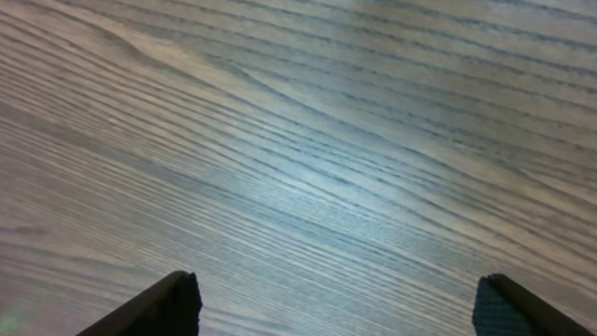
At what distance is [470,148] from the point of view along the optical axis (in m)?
0.186

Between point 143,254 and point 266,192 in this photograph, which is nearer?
point 266,192

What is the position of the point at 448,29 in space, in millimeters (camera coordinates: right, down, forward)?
(61, -56, 163)

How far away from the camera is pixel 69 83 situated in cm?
23.3

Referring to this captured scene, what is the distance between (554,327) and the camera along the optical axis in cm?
6.4

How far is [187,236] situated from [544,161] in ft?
0.665

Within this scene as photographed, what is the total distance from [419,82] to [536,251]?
106 millimetres

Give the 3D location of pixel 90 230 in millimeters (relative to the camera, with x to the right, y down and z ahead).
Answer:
(-135, 40, 291)

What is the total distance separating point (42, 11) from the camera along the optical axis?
21.5cm

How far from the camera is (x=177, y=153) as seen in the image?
0.776 feet

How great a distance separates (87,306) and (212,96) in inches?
8.71

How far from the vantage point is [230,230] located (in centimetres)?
25.5

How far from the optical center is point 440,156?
19.2 centimetres

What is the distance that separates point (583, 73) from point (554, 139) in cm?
3.1

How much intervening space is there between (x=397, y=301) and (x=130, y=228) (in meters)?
0.171

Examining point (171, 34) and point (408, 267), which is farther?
point (408, 267)

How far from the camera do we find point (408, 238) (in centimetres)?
22.1

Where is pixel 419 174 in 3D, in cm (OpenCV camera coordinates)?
(5.9, 0.3, 20.0)

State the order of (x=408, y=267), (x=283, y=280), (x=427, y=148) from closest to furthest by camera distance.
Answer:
(x=427, y=148) → (x=408, y=267) → (x=283, y=280)

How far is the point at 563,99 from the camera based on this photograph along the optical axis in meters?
0.163

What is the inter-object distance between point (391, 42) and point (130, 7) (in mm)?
123

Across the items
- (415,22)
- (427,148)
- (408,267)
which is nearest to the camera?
(415,22)

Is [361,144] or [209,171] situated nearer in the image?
[361,144]
